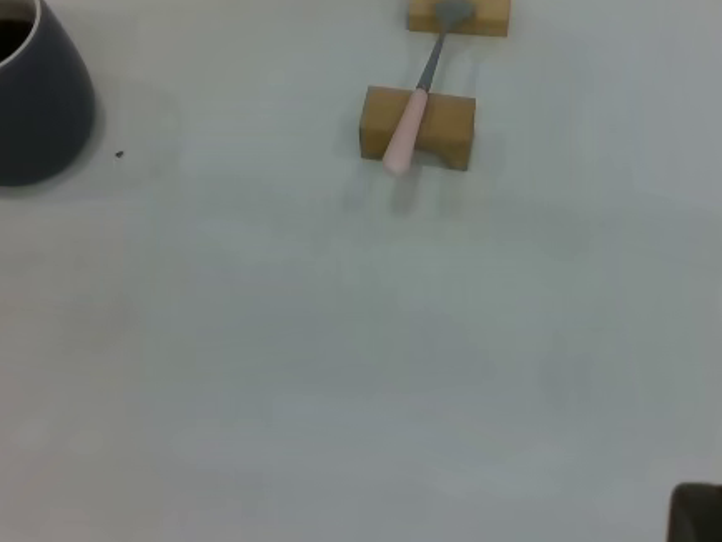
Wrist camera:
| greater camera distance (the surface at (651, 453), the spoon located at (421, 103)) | spoon located at (421, 103) |
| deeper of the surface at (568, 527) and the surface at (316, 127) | surface at (316, 127) |
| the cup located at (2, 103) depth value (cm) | 51 |
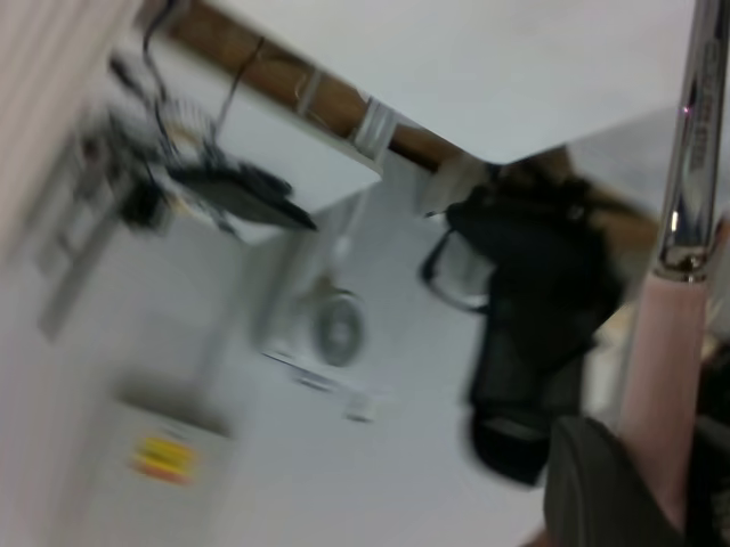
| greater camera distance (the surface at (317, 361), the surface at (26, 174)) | surface at (317, 361) |
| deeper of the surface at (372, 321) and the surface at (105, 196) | surface at (372, 321) |
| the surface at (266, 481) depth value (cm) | 319 |
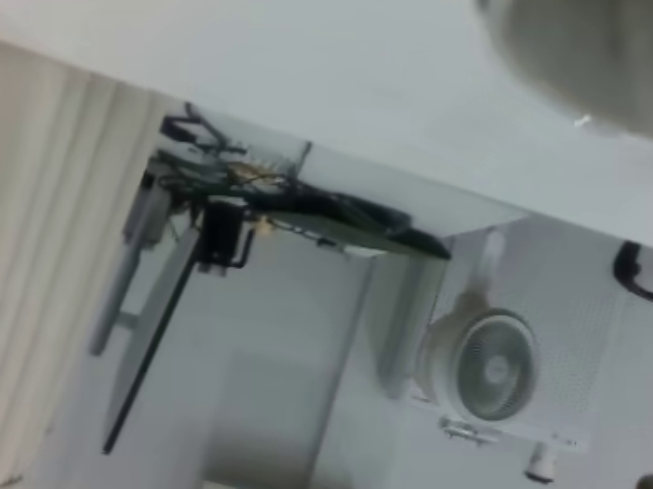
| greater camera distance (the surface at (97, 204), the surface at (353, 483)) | surface at (353, 483) |
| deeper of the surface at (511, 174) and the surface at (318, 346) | surface at (318, 346) |
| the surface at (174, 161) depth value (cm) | 173 |
